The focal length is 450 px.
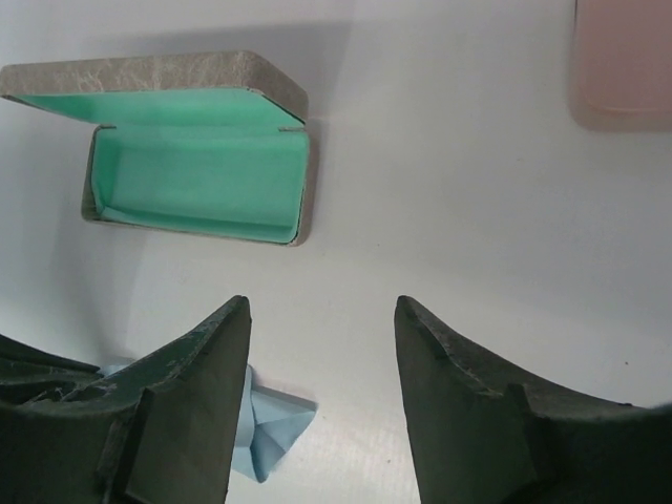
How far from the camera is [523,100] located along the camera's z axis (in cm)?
23.0

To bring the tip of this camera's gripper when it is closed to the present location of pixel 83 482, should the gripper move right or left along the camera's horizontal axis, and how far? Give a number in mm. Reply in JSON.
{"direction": "left", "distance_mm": 25}

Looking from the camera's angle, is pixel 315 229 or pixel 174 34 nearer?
pixel 315 229

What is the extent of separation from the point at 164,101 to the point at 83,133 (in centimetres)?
14.4

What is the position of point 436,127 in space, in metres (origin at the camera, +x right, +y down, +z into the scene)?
(0.054, -0.067, 0.243)

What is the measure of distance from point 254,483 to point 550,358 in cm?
18.1

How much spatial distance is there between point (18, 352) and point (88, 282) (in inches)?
3.03

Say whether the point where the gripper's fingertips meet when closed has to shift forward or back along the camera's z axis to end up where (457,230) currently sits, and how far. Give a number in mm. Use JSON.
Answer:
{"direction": "forward", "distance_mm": 87}

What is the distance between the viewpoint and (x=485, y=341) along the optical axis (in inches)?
9.03

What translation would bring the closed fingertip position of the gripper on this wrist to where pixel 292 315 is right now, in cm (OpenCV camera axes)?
(-2.1, 2.0, 11.4)

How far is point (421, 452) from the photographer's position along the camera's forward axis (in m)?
0.11

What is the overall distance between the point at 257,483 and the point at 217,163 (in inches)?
7.72

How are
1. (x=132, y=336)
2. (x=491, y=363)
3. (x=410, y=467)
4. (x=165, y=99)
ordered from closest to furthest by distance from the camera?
1. (x=491, y=363)
2. (x=165, y=99)
3. (x=410, y=467)
4. (x=132, y=336)

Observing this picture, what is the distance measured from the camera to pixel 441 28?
245 millimetres

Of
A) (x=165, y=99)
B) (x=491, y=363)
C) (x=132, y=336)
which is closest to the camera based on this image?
(x=491, y=363)

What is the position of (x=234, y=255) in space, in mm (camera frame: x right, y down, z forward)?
(-63, 2, 278)

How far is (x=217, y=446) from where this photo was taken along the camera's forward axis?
10.1cm

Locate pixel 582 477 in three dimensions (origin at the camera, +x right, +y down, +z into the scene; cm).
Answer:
(2.6, 2.4, 4.8)

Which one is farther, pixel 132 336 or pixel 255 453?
pixel 132 336

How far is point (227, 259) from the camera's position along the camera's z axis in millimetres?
279

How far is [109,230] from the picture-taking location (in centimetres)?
31.0

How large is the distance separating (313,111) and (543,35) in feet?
0.42

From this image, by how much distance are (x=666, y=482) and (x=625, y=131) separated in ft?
0.73

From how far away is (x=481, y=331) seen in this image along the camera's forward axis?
230 mm

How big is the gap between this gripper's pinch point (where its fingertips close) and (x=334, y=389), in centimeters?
11.9

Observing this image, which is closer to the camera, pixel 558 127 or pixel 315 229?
pixel 558 127

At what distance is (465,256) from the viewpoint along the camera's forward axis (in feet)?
0.77
